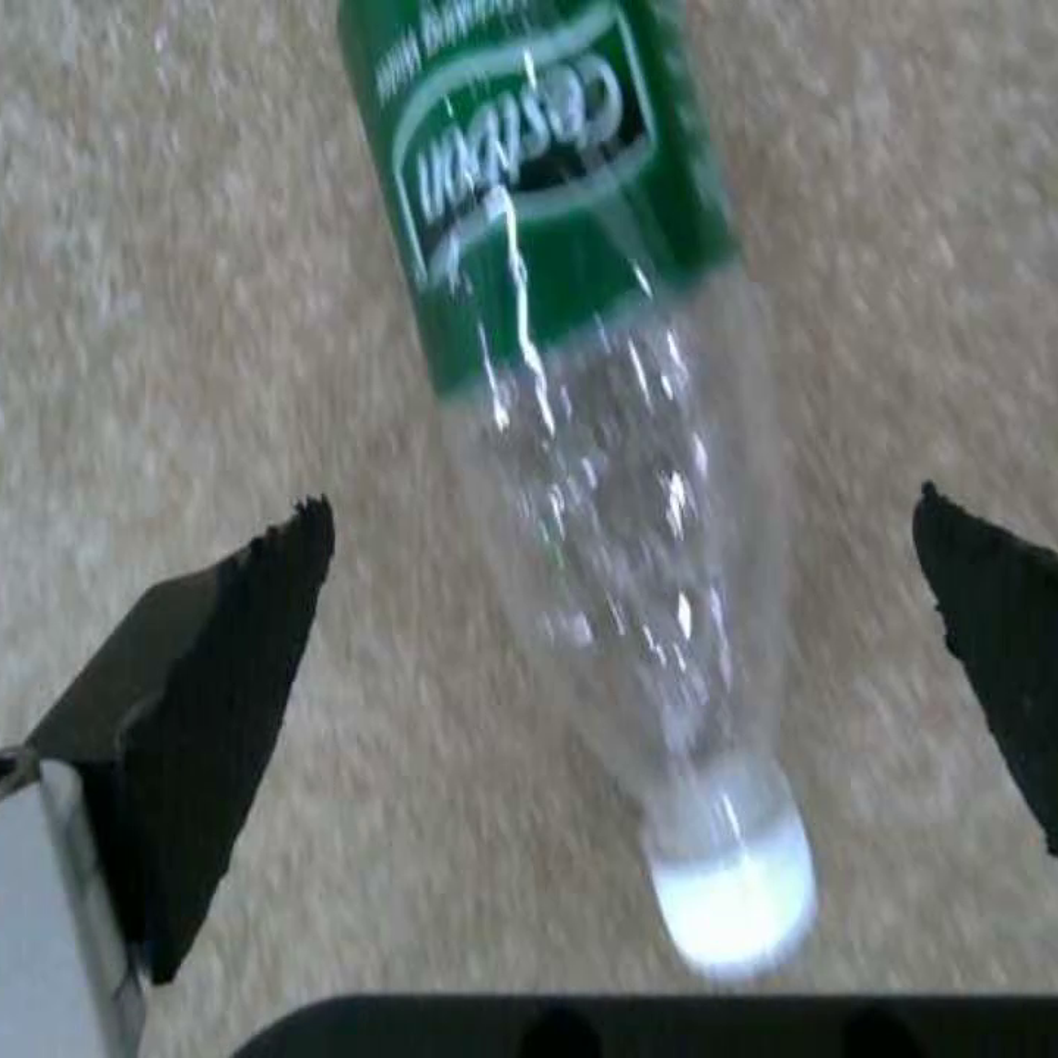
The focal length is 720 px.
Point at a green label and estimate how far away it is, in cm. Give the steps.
Position in the image: (547, 166)
Opposite edges: (386, 199), (698, 113)
Size in pixels = √((698 - 386)² + (199 - 113)²) = 324 px
True size ≈ 5.6 cm
Depth = focal length × true size / size in pixels = 720 × 5.6 / 324 = 12.4 cm
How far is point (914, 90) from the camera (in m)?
0.171
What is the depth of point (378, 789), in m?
0.181
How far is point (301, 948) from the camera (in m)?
0.183
